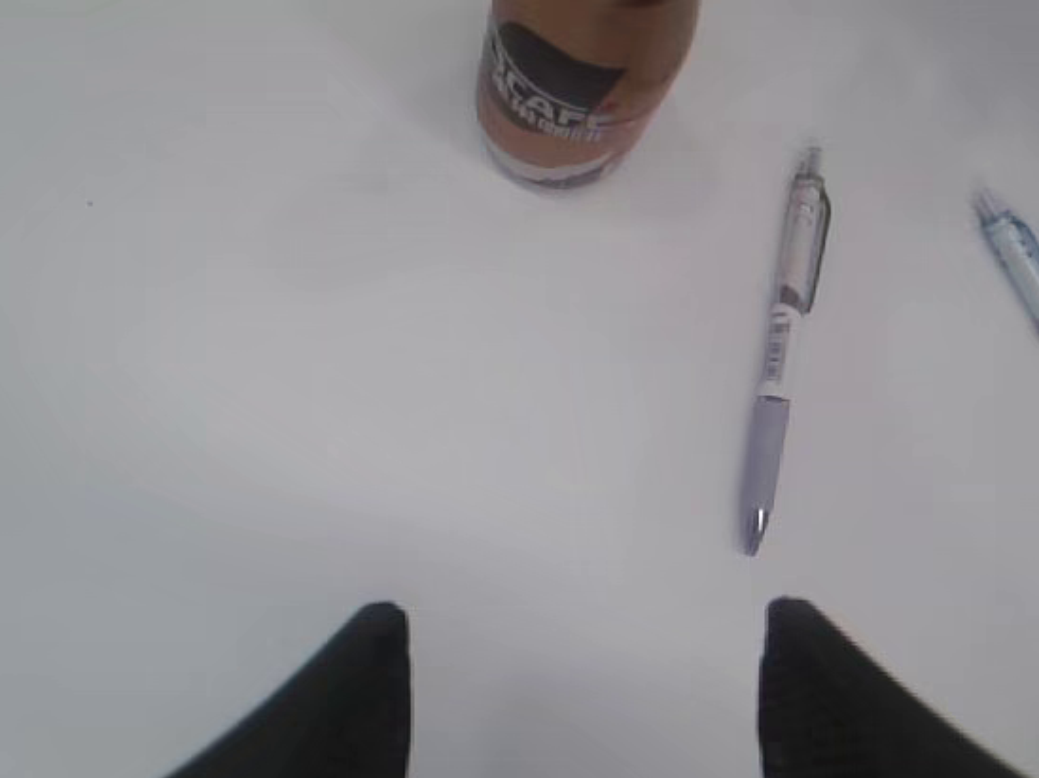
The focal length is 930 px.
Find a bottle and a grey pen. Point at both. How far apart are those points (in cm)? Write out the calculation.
Bottle: pixel (576, 76), depth ≈ 23.3 cm
Grey pen: pixel (807, 216), depth ≈ 32.1 cm
Difference in the image plane ≈ 8.1 cm
Depth difference = 32.1 - 23.3 = 8.8 cm
Straight-line distance = √(difference in the image plane² + depth difference²) = √(8.1² + 8.8²) = 12.0 cm
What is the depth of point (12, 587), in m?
0.265
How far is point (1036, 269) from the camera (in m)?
0.337
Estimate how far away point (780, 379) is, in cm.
31.2
